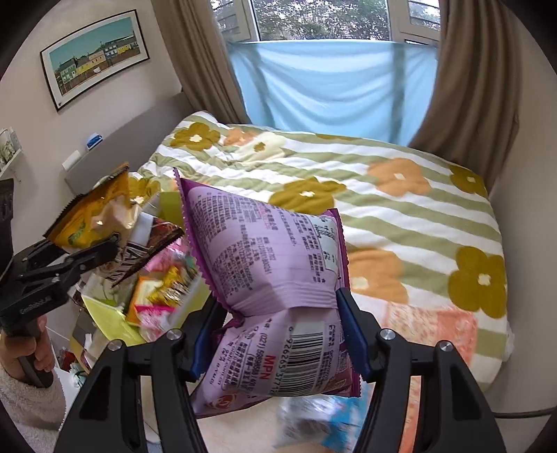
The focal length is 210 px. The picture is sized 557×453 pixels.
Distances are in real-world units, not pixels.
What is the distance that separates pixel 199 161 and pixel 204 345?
1.13 metres

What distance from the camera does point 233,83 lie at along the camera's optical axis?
1.13 meters

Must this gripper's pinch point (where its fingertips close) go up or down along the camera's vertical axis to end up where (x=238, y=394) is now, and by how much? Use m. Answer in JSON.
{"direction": "down", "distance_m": 0.037}

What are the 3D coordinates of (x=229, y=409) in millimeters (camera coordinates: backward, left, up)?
(-82, 25, -88)

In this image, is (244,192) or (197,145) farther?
(197,145)

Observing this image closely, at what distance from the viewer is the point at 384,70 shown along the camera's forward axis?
2.638 feet

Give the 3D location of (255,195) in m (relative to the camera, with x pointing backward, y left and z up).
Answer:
(-0.832, 0.090, 0.166)

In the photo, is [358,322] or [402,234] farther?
[402,234]

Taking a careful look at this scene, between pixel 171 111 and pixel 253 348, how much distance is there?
160.8cm

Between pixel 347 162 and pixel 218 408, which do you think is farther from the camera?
pixel 347 162

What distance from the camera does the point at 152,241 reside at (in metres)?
0.18

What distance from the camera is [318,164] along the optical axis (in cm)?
89.7

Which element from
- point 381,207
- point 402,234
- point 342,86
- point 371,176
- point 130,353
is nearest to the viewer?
point 130,353

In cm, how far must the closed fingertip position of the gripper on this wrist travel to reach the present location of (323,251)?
4.3

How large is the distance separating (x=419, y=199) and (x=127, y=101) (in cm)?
169.2

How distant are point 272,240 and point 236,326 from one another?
0.134 ft

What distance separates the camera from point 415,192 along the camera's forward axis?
691 mm

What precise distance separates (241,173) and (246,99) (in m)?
0.78

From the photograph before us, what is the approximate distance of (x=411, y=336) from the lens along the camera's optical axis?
26.8 cm

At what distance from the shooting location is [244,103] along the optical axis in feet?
4.35

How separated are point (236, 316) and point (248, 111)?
1.63m

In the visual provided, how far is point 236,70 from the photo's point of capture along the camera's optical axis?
44.80 inches

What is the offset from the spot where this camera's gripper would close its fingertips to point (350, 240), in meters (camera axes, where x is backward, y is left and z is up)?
(-0.473, -0.209, 0.027)

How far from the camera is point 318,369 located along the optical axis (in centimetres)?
8.5

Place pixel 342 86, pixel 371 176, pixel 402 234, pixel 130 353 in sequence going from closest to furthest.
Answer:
pixel 130 353, pixel 402 234, pixel 371 176, pixel 342 86

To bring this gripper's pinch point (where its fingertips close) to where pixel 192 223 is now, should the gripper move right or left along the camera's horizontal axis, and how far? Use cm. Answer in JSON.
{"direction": "left", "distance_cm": 4.2}

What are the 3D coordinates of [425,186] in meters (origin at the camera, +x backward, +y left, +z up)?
(-0.702, -0.597, 0.210)
